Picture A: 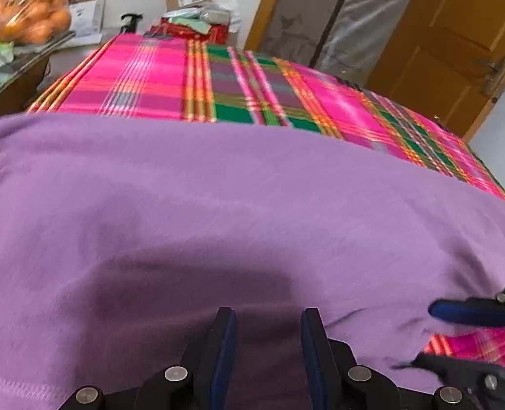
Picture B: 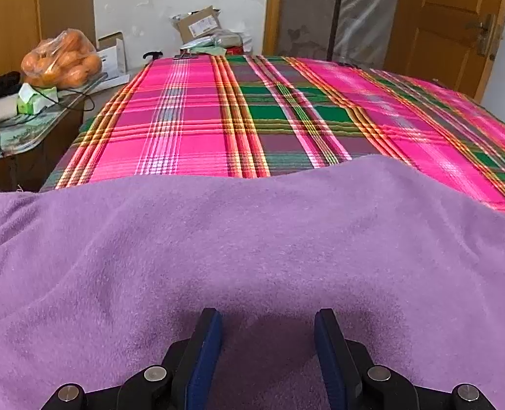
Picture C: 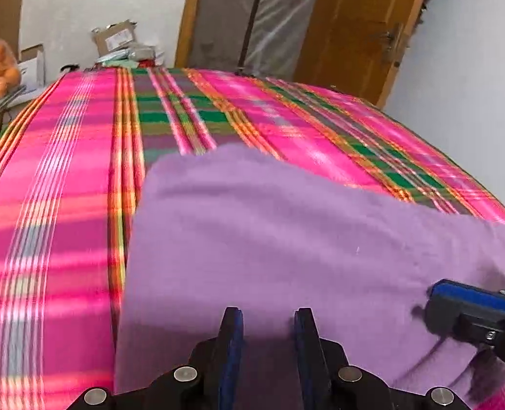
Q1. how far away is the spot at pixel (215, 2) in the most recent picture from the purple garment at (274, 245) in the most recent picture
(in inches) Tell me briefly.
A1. About 76.7 inches apart.

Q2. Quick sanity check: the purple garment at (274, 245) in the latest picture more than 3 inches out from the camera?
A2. Yes.

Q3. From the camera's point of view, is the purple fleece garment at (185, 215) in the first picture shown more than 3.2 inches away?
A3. Yes.

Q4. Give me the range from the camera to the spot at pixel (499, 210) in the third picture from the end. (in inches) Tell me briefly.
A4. Looks like 13.4 inches.

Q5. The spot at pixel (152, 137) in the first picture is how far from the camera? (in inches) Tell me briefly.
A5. Its depth is about 7.7 inches.

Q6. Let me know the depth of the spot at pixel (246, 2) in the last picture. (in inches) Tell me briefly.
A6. Maybe 64.2 inches.

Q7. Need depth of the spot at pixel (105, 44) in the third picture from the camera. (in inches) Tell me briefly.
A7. Depth: 48.3 inches.

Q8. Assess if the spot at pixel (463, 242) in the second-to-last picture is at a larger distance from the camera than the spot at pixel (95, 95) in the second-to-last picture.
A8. No.

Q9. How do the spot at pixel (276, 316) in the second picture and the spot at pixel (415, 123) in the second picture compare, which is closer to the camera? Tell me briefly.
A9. Should be the spot at pixel (276, 316) in the second picture.

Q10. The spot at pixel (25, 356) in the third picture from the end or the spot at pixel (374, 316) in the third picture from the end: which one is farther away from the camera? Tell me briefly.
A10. The spot at pixel (374, 316) in the third picture from the end is further away.

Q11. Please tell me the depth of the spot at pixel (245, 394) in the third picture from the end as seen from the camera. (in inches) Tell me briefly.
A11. It's roughly 4.1 inches from the lens.

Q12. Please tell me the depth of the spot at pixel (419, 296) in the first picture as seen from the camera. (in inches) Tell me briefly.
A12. The depth is 6.6 inches.

